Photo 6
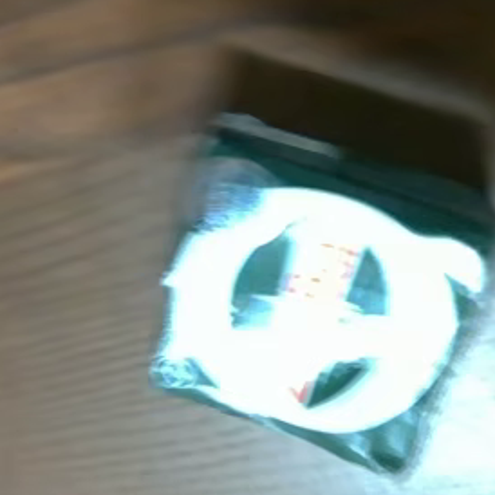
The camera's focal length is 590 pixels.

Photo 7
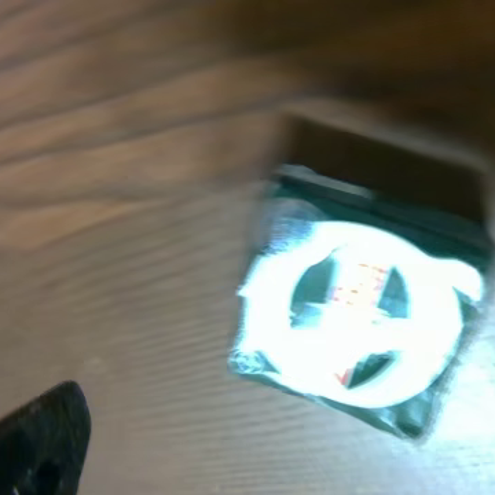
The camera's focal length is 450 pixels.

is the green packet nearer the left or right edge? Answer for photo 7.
Right
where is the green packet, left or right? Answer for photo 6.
Right
